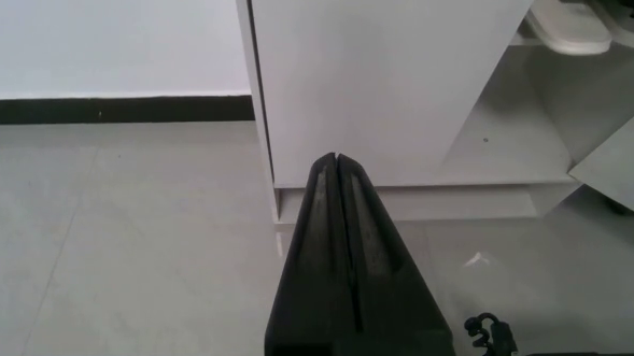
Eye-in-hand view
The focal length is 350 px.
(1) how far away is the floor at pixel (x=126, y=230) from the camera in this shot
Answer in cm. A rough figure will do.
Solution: 54
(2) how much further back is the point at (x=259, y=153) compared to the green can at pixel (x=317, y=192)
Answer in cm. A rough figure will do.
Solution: Not in the image
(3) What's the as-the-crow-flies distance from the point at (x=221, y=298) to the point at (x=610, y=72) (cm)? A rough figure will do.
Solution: 57
